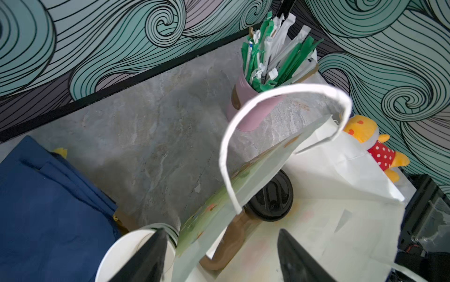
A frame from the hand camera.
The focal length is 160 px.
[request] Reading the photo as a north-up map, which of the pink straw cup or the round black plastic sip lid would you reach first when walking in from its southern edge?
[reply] the round black plastic sip lid
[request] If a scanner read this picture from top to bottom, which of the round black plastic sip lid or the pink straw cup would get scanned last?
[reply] the round black plastic sip lid
